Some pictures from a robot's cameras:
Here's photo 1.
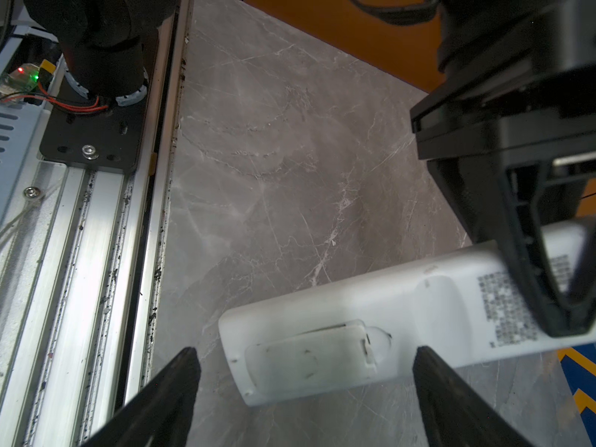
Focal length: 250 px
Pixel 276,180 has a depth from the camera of 0.33 m.
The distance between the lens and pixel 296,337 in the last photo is 0.12 m.
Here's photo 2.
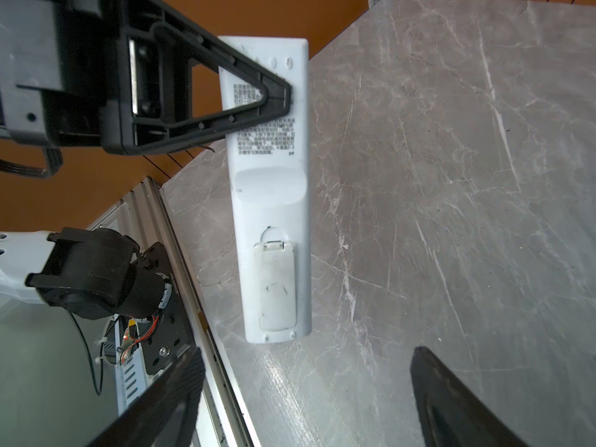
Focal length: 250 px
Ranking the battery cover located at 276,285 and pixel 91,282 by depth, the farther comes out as pixel 91,282.
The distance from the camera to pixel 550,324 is 0.21 m.
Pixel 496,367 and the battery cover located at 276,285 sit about 0.21 m from each other.
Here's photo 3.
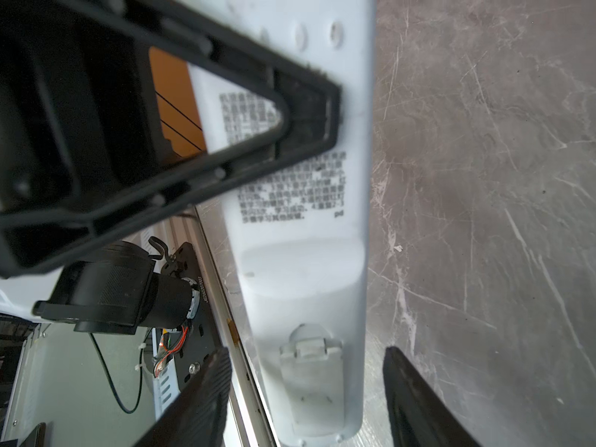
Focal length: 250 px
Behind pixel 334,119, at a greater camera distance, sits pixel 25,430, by 0.44 m.
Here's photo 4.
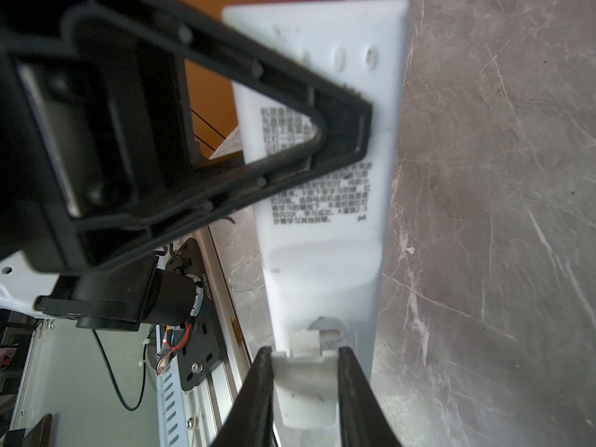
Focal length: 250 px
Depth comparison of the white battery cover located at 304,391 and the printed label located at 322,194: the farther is the white battery cover.
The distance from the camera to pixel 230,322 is 0.32 m.
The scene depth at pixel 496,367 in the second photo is 0.21 m.
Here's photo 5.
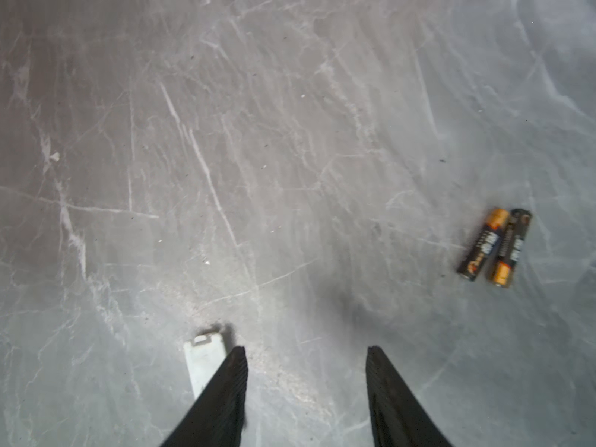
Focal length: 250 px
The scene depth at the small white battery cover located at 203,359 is 0.16 m.
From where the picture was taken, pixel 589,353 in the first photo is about 0.46 m away.
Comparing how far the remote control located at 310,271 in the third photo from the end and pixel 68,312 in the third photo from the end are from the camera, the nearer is the remote control located at 310,271 in the third photo from the end.
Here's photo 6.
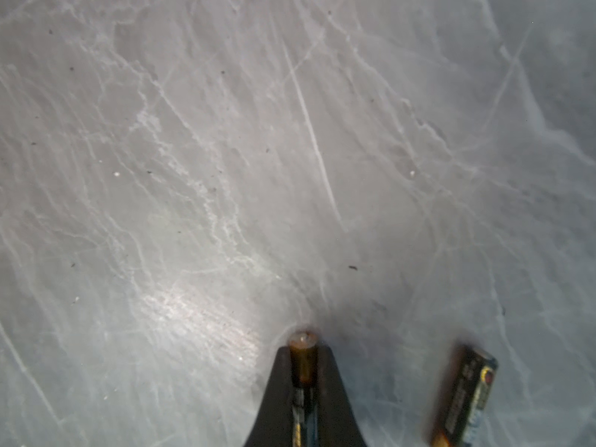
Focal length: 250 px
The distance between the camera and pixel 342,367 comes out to 0.10 m.
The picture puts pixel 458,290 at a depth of 0.09 m.
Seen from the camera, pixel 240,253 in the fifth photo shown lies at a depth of 0.17 m.
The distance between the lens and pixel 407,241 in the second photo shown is 0.29 m.
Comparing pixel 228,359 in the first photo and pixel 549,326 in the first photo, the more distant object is pixel 228,359 in the first photo.
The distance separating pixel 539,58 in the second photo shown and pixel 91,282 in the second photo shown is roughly 0.64 m.
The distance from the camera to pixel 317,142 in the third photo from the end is 0.07 m.
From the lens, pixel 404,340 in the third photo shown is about 0.21 m away.
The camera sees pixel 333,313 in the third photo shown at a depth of 0.09 m.
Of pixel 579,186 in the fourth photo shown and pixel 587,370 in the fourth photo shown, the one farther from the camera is pixel 579,186 in the fourth photo shown.
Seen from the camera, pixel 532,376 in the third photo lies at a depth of 0.16 m.
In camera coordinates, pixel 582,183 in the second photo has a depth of 0.25 m.
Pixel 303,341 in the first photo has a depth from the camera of 0.12 m.
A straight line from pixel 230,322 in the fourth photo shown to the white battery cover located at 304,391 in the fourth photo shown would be 0.24 m long.
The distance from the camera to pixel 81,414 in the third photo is 0.42 m.
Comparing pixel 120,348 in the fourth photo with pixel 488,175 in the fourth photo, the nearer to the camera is pixel 488,175 in the fourth photo.
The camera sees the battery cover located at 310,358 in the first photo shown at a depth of 0.12 m.
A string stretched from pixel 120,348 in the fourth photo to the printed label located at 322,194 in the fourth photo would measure 0.50 m.
